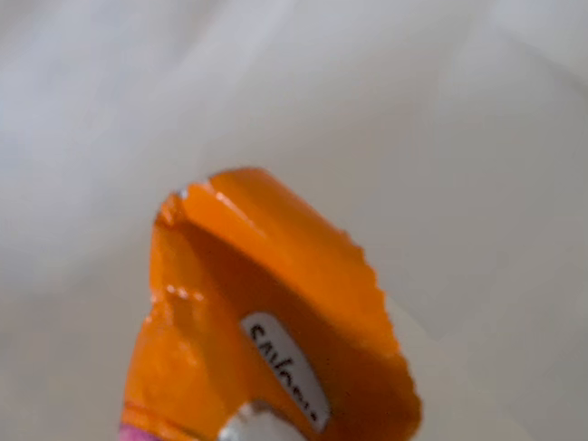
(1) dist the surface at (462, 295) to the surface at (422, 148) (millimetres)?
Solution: approx. 60 mm
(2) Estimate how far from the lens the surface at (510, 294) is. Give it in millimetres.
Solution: approx. 241 mm
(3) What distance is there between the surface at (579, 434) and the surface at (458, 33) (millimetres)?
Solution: approx. 154 mm
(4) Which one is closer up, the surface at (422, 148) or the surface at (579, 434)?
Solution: the surface at (579, 434)
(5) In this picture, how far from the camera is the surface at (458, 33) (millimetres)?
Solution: approx. 268 mm
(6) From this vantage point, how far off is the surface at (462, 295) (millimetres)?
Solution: approx. 248 mm
